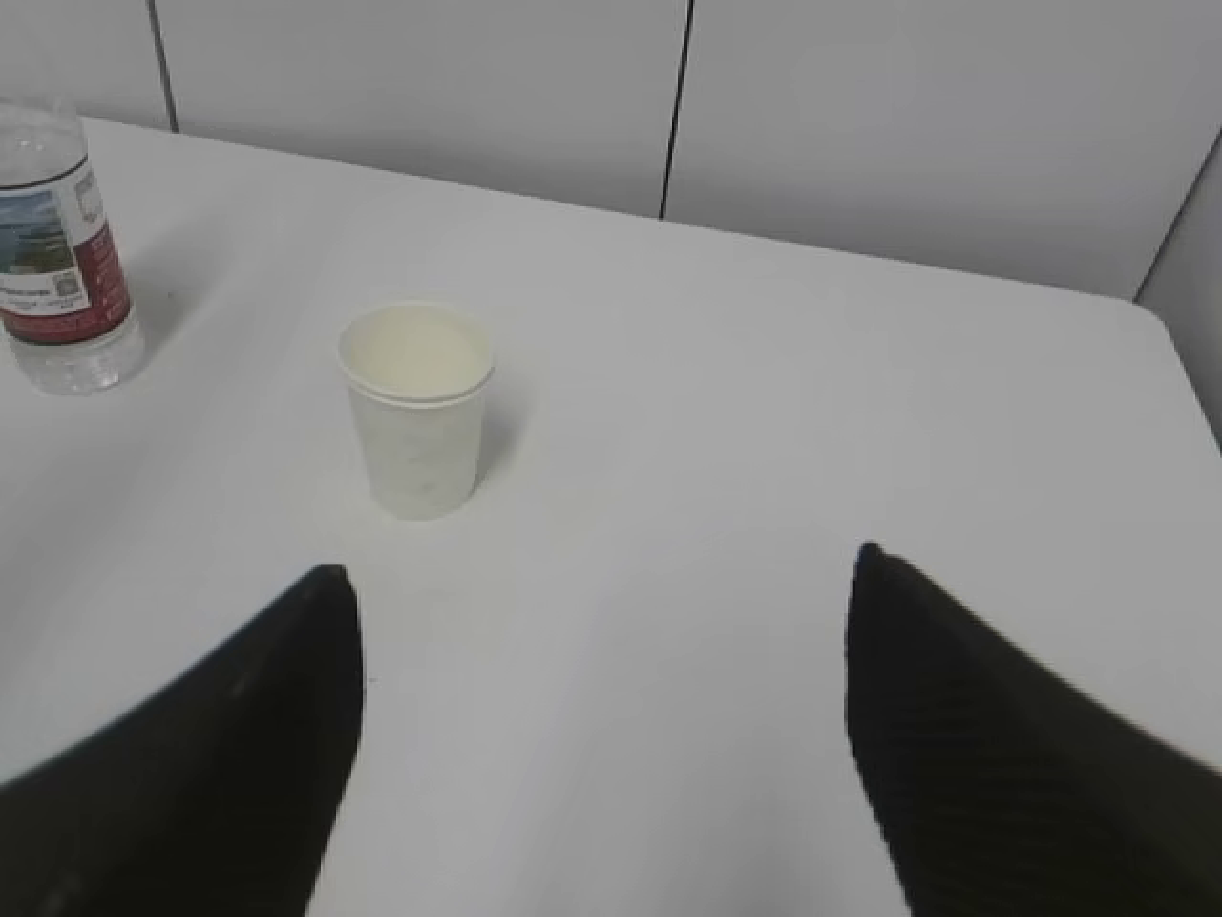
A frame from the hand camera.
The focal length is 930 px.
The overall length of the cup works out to 4.2 inches.
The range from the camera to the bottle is 18.3 inches.
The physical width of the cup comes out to 2.4 inches.
